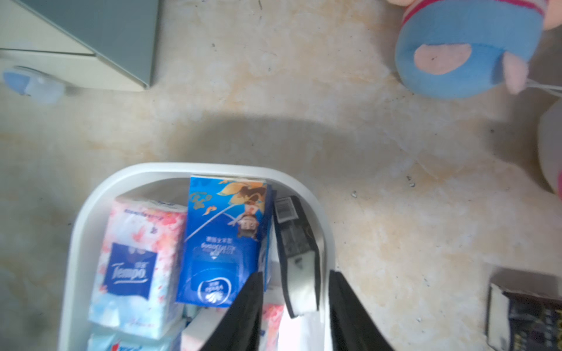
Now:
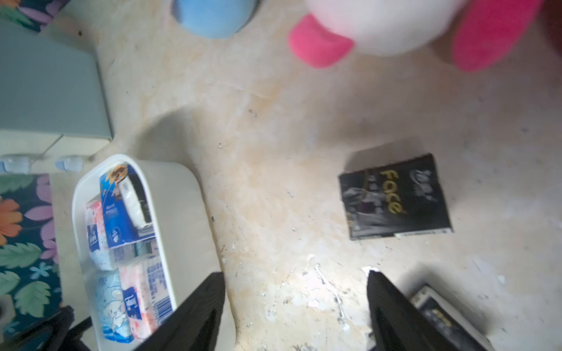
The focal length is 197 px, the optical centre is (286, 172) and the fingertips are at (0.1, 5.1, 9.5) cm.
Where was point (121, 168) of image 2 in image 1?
[261, 189]
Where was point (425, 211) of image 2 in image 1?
out of view
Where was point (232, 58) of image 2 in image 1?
[405, 113]
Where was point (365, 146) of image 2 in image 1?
[512, 266]
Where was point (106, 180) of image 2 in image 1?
[222, 194]
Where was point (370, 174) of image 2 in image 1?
[546, 308]
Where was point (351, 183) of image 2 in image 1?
[528, 309]
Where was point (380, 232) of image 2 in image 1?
out of view
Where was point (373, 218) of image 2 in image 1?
[540, 347]
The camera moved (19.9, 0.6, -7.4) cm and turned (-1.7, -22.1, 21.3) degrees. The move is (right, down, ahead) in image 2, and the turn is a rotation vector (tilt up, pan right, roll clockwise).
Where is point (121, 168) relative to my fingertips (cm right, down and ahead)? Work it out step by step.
In image 1: (261, 189)
Lens distortion: small
Without the rotation = (261, 189) rotated by (1.7, 22.1, -21.3) degrees = (344, 177)
Disparity in x = 344 - 121 = 223 px
Pixels from centre = 344 - 286 = 58 px
Depth = (focal length * move right - pixels from centre * move ahead) / disparity = (197 * 19.9 - 58 * (-7.4)) / 223 = (3920.3 - (-429.2)) / 223 = 4349.5 / 223 = 19.5 cm
Right of the camera ~ -16.5 cm
Down from the camera ~ -0.3 cm
Offset = (right, down, depth) - fingertips = (-16.5, -0.3, 19.5) - (0.1, 5.1, 9.5) = (-16.6, -5.4, 10.0) cm
If I closed now, would that point be between the fingertips? no
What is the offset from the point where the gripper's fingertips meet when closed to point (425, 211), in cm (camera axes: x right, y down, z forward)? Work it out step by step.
In image 1: out of view, so can't triangulate
Depth by eye ~ 12.1 cm
Right of the camera = (x - centre x) * depth / focal length = (425 - 286) * 12.1 / 197 = 8.5 cm
Down from the camera = (y - centre y) * depth / focal length = (211 - 172) * 12.1 / 197 = 2.4 cm
Offset = (right, down, depth) - fingertips = (8.5, 2.4, 12.1) - (0.1, 5.1, 9.5) = (8.4, -2.7, 2.6) cm
If I closed now, would that point be between the fingertips? no
